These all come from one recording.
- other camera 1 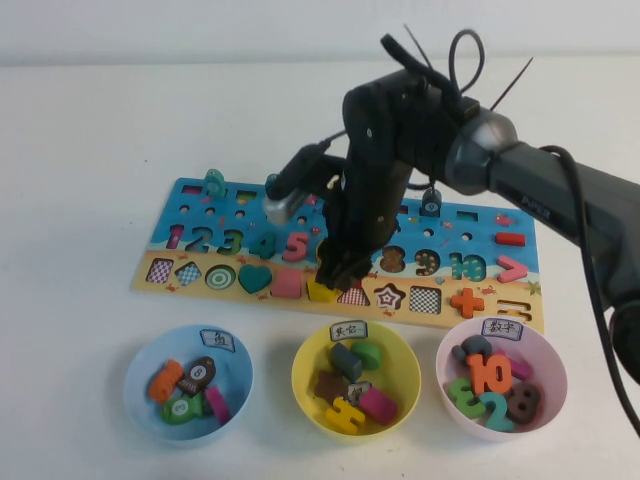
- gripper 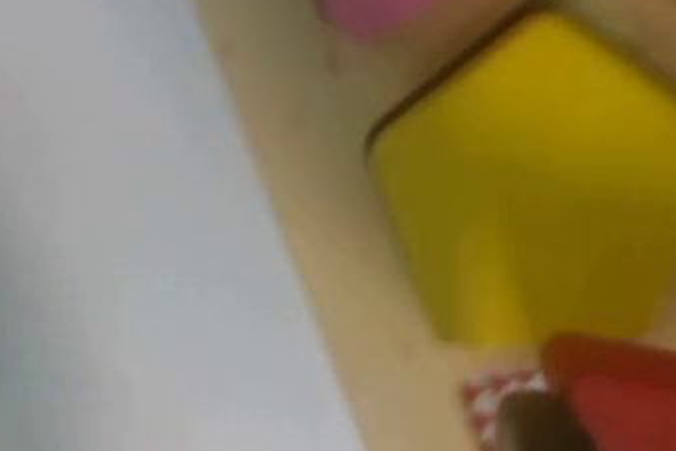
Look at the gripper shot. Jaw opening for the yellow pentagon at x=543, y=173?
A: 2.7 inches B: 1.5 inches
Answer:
B
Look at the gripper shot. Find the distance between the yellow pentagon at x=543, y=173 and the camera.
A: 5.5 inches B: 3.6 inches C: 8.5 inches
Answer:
A
